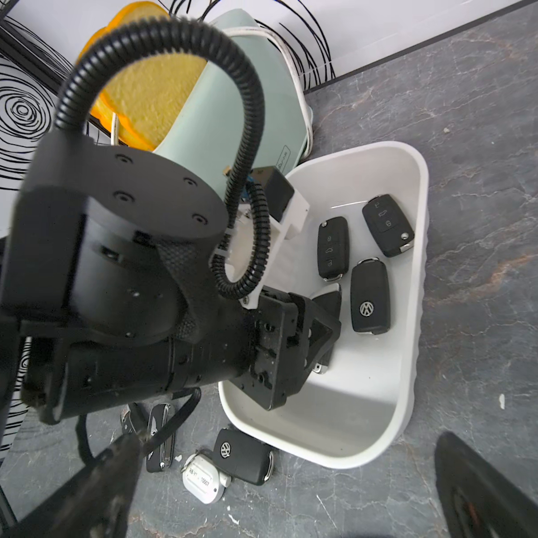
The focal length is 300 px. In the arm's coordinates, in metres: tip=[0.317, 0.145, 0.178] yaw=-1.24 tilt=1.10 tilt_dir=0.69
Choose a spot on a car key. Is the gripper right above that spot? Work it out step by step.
Car key: at (388, 225)
Where the gripper would land: (397, 446)
Gap right in the picture ≈ 0.007 m, ignoring height (the point only appears left of the landing spot because of the viewpoint)
Gap up in the picture ≈ 0.173 m
Picture right, in the arm's axes = (cos(yaw), sin(yaw)) = (cos(-1.24), sin(-1.24)) = (0.325, -0.946)
Picture up, in the arm's axes = (-sin(yaw), cos(yaw)) = (0.946, 0.325)
Move = gap right * picture right + gap up * picture up = 0.007 * (0.325, -0.946) + 0.173 * (0.946, 0.325) = (0.166, 0.050) m
Target = tip + move = (0.317, 0.145) + (0.166, 0.050) = (0.483, 0.195) m
Length of the move = sqrt(0.166^2 + 0.050^2) = 0.173 m
Lined up (within 0.02 m)? 0.173 >= 0.02, so no
